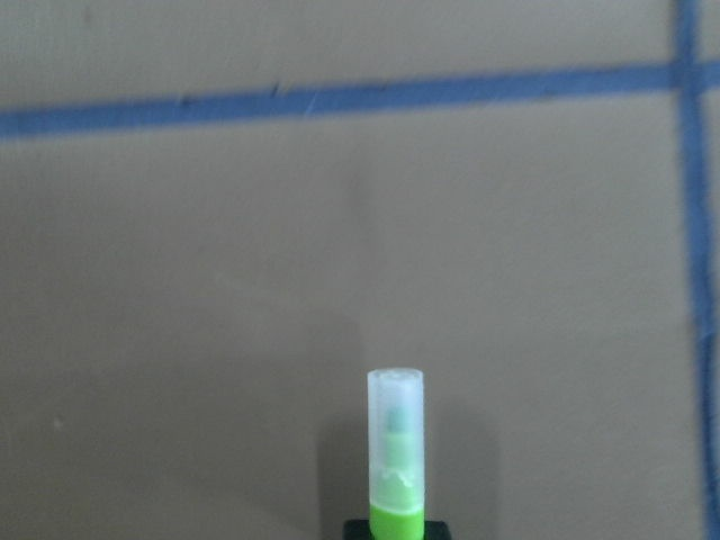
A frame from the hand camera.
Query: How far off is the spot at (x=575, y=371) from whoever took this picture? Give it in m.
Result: 0.173 m.
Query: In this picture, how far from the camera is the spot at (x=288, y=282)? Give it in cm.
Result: 17.3 cm.
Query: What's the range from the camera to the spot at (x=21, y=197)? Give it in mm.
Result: 173 mm.
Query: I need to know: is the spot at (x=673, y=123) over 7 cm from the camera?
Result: Yes.
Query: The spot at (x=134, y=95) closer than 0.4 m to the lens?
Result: Yes.
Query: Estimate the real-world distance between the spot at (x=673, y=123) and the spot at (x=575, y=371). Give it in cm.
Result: 8.9 cm.
